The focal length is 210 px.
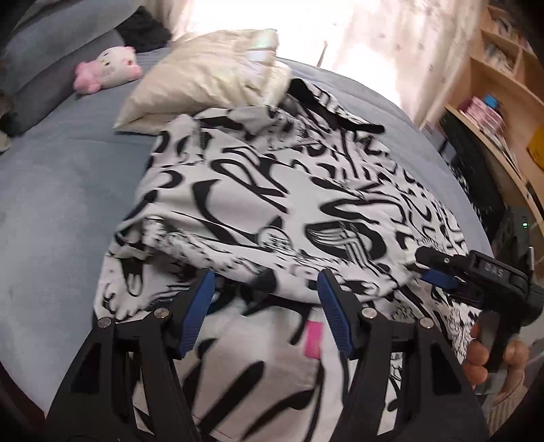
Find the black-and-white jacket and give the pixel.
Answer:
[289,204]

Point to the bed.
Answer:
[51,204]

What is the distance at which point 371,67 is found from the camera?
3.909 ft

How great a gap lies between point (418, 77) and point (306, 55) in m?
0.965

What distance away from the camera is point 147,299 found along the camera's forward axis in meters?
0.177

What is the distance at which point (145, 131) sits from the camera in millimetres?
339

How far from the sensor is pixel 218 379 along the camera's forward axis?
0.134m

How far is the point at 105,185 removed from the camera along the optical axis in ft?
0.813

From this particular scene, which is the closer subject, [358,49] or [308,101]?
[308,101]

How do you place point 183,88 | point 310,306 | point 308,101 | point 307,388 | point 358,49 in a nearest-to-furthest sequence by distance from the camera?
point 307,388 < point 310,306 < point 183,88 < point 308,101 < point 358,49

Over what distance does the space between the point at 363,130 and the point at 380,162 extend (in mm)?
113

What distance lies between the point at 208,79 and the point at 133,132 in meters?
0.189

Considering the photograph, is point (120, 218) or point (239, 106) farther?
point (239, 106)

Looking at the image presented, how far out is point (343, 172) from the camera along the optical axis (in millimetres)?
428

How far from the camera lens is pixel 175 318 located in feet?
0.240

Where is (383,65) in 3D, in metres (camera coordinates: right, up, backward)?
(0.905, 1.203, -1.147)

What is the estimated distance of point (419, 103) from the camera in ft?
4.123

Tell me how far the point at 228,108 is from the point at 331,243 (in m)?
0.279

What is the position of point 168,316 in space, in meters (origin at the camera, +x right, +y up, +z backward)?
(-0.042, -0.041, -0.072)
